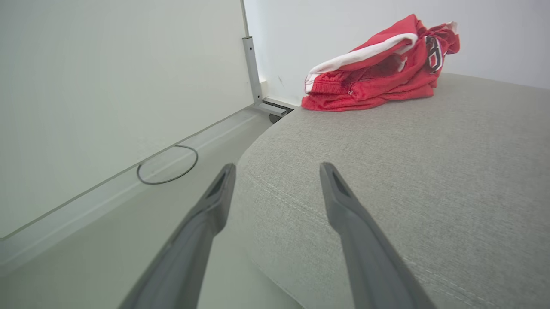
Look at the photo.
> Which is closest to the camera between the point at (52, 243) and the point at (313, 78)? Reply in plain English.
Weighing the point at (52, 243) against the point at (313, 78) for camera distance, the nearer is the point at (313, 78).
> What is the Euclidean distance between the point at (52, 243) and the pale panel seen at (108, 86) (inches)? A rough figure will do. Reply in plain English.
Taking depth into account, the point at (52, 243) and the pale panel seen at (108, 86) are 19 inches apart.
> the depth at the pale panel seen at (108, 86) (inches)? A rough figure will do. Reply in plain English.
Looking through the camera, the pale panel seen at (108, 86) is about 23 inches away.
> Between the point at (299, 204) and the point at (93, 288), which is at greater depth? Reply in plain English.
Of the point at (299, 204) and the point at (93, 288), the one sitting further away is the point at (93, 288).
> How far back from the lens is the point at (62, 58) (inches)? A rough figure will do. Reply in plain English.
The point at (62, 58) sits 19 inches from the camera.
